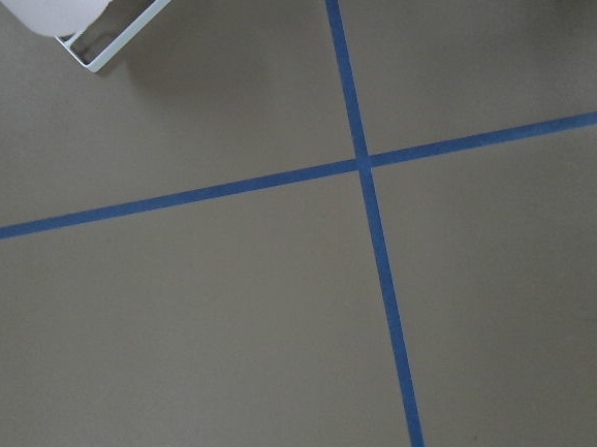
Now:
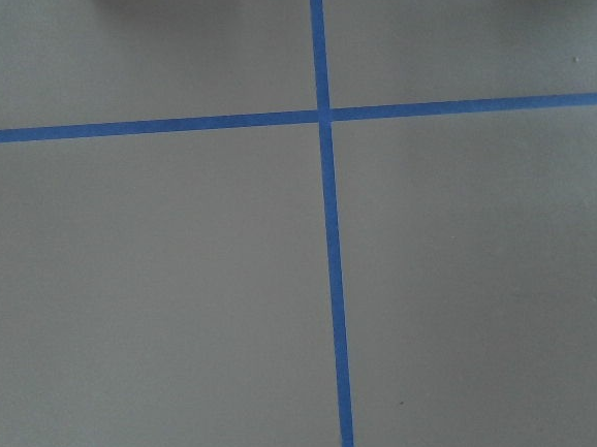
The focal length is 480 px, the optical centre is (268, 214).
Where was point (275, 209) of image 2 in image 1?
[326, 260]
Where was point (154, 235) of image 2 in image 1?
[214, 298]
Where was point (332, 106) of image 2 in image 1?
[369, 153]
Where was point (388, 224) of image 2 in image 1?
[441, 262]
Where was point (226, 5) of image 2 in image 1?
[255, 70]
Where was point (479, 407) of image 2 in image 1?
[557, 437]
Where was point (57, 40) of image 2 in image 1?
[104, 126]
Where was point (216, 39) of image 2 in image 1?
[250, 104]
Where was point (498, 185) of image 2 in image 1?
[550, 210]
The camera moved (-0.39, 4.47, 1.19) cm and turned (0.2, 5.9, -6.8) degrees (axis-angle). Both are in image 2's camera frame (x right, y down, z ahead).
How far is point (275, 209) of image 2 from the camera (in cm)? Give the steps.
Same point in image 1: (326, 260)
Lens distortion: small
Corrected for the turn = (326, 260) rotated by (-0.2, -5.9, 6.8) degrees = (271, 265)
Shift in y = 265 - 209 = 56 px
Pixels from centre = 265 - 214 = 51 px
Depth = (focal length * move down - pixels from centre * move ahead) / shift = (480 * 4.47 - 51 * 1.19) / 56 = (2145.6 - 60.69) / 56 = 2084.91 / 56 = 37.2 cm
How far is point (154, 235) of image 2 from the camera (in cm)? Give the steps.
Same point in image 1: (214, 298)
Lens distortion: small
Corrected for the turn = (214, 298) rotated by (-0.2, -5.9, 6.8) degrees = (153, 291)
Shift in y = 291 - 235 = 56 px
Pixels from centre = 291 - 214 = 77 px
Depth = (focal length * move down - pixels from centre * move ahead) / shift = (480 * 4.47 - 77 * 1.19) / 56 = (2145.6 - 91.63) / 56 = 2053.97 / 56 = 36.7 cm
